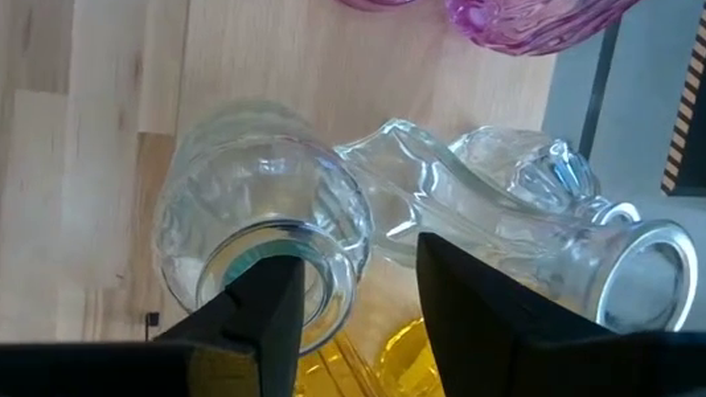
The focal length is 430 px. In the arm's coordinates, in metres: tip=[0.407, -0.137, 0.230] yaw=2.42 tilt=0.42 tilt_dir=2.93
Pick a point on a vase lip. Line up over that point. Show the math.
Vase lip: at (653, 232)
Spot straight below the gripper: (223, 157)
Gap right in the picture ≈ 0.054 m
Gap up in the picture ≈ 0.009 m (measured parallel to the ground, though from here the point appears below the landing spot)
Picture right, in the arm's axes = (cos(yaw), sin(yaw)) = (cos(2.42), sin(2.42)) = (-0.751, 0.661)
Picture up, in the arm's axes = (-sin(yaw), cos(yaw)) = (-0.661, -0.751)
Move = gap right × picture right + gap up × picture up = 0.054 × (-0.751, 0.661) + 0.009 × (-0.661, -0.751) = (-0.047, 0.029) m
Goal = tip + move = (0.407, -0.137) + (-0.047, 0.029) = (0.360, -0.108) m
Distance to move = √((-0.047)² + 0.029²) = 0.055 m
Lined up to begin with (within 0.02 m)? 0.055 ≥ 0.02, so no
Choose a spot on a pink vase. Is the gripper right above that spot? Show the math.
Pink vase: at (542, 0)
Spot straight below the gripper: (223, 157)
Gap right in the picture ≈ 0.088 m
Gap up in the picture ≈ 0.077 m
Picture right, in the arm's axes = (cos(yaw), sin(yaw)) = (cos(2.42), sin(2.42)) = (-0.751, 0.661)
Picture up, in the arm's axes = (-sin(yaw), cos(yaw)) = (-0.661, -0.751)
Move = gap right × picture right + gap up × picture up = 0.088 × (-0.751, 0.661) + 0.077 × (-0.661, -0.751) = (-0.117, 0.000) m
Goal = tip + move = (0.407, -0.137) + (-0.117, 0.000) = (0.290, -0.137) m
Distance to move = √((-0.117)² + 0.000²) = 0.117 m
Lined up (within 0.02 m)? 0.117 ≥ 0.02, so no
